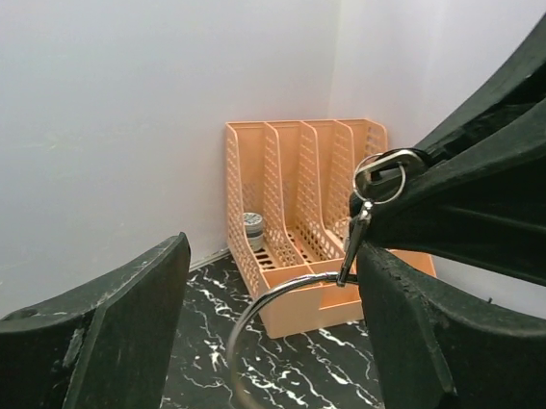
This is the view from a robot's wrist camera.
How far away from the viewer does the point at (66, 144) sit? [cm]
I'd estimate 57.0 cm.
Give an estimate of the distance between the point at (35, 196) and the point at (349, 130). [cm]
They're about 59.1 cm apart.
Find the depth of the point at (289, 167). [cm]
Maybe 83.5 cm.
The point at (289, 167) is how far from the point at (345, 335)? [cm]
Just about 37.6 cm.
